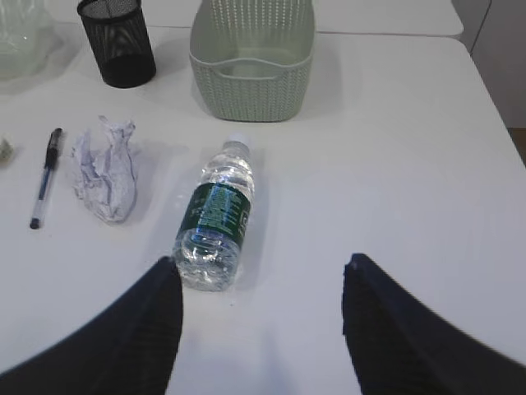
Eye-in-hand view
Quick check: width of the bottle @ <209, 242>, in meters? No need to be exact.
0.06 m
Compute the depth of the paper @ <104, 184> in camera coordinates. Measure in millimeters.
418 mm
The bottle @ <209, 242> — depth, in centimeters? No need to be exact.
35 cm
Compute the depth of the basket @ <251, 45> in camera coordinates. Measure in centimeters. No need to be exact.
65 cm
